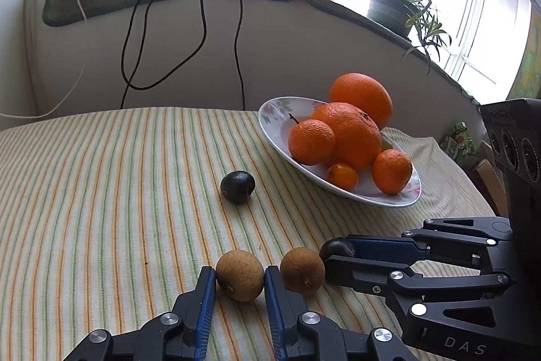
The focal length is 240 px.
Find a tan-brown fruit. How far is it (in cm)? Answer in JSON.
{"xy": [239, 268], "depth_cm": 11.5}
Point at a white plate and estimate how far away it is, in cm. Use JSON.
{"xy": [273, 115], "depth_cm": 22.2}
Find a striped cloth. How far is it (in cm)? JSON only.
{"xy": [79, 224], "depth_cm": 13.4}
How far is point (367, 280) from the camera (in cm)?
11.0
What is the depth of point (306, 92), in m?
0.425
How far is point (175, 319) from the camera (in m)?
0.077
